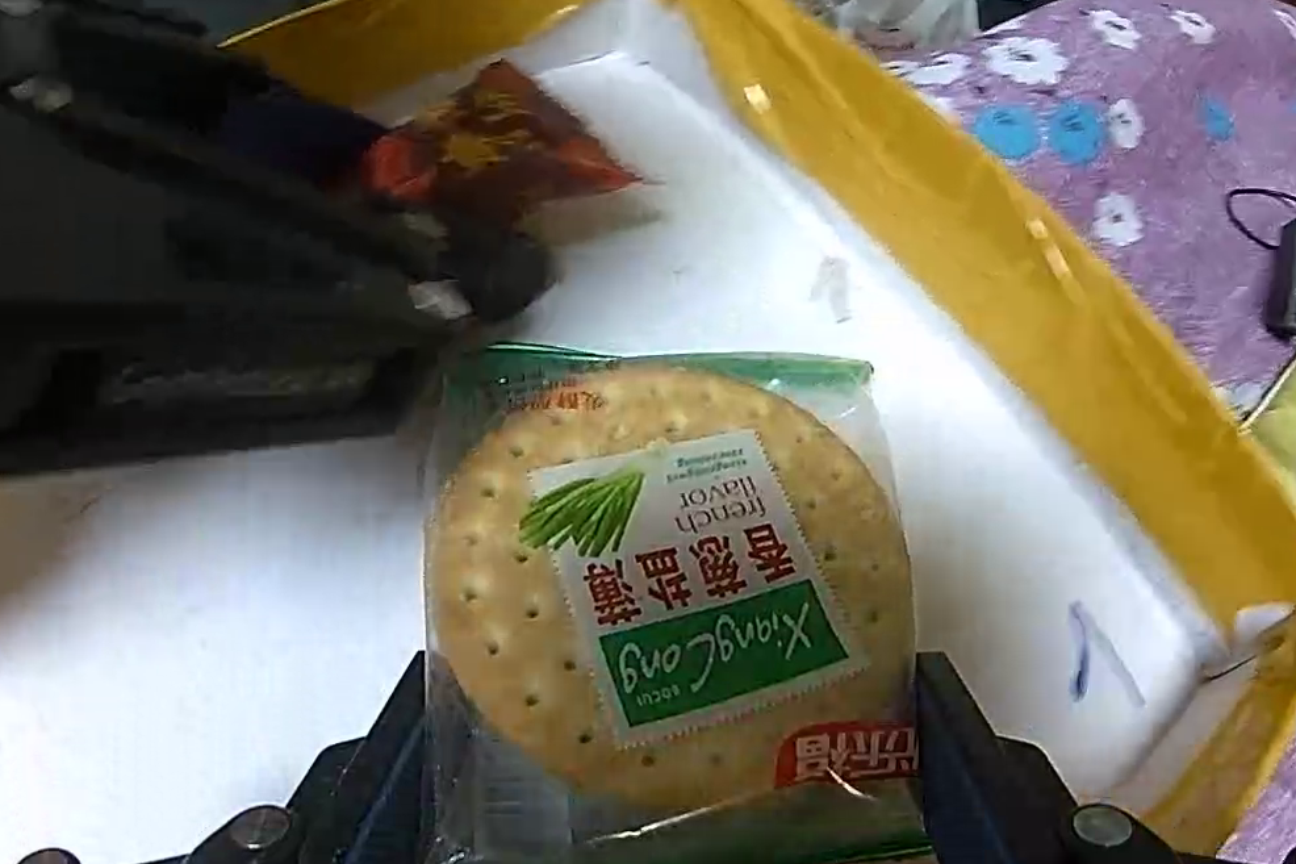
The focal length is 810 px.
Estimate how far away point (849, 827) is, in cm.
9.7
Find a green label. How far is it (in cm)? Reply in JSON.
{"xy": [678, 667], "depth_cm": 10.4}
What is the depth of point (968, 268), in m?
0.16
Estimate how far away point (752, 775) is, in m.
0.10
